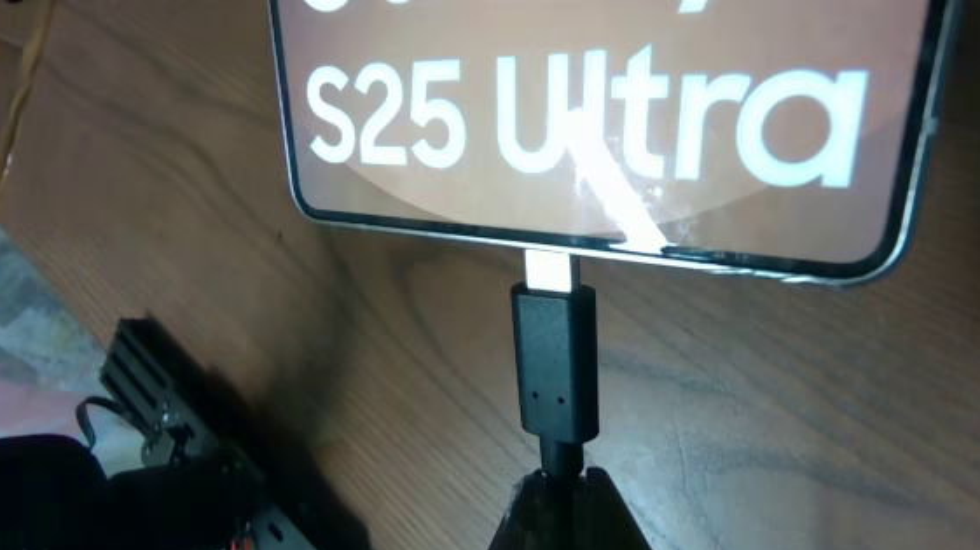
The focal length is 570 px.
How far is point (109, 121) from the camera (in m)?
0.545
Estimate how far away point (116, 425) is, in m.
0.437
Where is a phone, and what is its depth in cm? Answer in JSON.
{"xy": [690, 133], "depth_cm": 5.9}
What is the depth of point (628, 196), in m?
0.064
